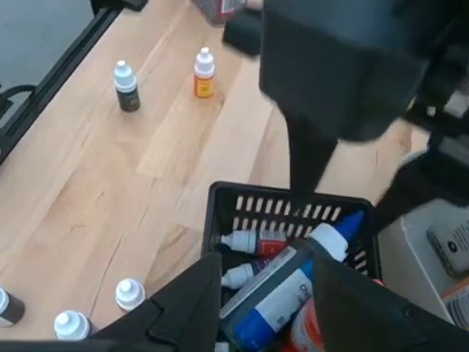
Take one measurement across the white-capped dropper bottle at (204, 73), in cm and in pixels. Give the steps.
True size ≈ 4.5 cm
Edge pixels: (204, 47), (204, 97)
Size in the image = 97 - 47 = 50 px
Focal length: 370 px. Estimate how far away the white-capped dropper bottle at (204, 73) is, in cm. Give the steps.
Depth = focal length × true size / size in the image = 370 × 4.5 / 50 = 33.3 cm
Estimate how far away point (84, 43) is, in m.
0.382
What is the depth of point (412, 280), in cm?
24.5
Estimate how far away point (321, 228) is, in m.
0.241
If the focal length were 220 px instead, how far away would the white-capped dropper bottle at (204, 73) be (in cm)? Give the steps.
Depth = focal length × true size / size in the image = 220 × 4.5 / 50 = 19.8 cm
